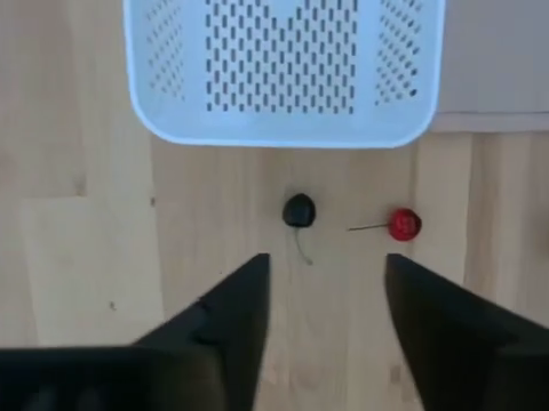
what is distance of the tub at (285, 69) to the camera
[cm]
25 cm.
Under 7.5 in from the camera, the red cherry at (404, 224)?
nope
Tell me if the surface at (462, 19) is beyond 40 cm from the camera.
nope
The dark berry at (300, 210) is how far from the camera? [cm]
The dark berry at (300, 210) sits about 25 cm away.
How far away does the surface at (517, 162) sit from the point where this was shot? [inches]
About 10 in from the camera.
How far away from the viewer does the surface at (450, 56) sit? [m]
Maybe 0.25 m.
